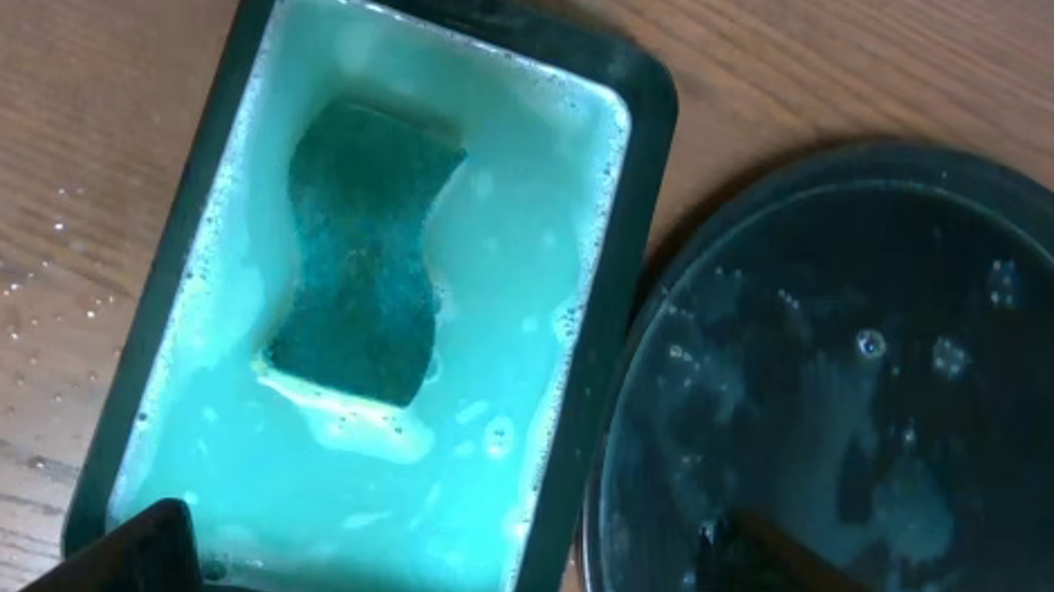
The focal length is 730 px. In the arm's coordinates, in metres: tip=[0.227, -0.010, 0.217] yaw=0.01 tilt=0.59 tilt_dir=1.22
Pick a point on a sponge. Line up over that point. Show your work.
Sponge: at (373, 162)
Spot straight below the gripper: (327, 410)
Gap right in the picture: about 0.014 m
Gap up in the picture: about 0.101 m
Picture right, in the arm's axes = (cos(yaw), sin(yaw)) = (cos(0.01), sin(0.01)) = (1.000, 0.010)
Picture up, in the arm's axes = (-sin(yaw), cos(yaw)) = (-0.010, 1.000)
Move = gap right * picture right + gap up * picture up = 0.014 * (1.000, 0.010) + 0.101 * (-0.010, 1.000) = (0.013, 0.101) m
New position = tip + move = (0.227, -0.010) + (0.013, 0.101) = (0.240, 0.091) m
Length of the move = sqrt(0.013^2 + 0.101^2) = 0.102 m
Already lined up (within 0.02 m)? 0.102 >= 0.02, so no
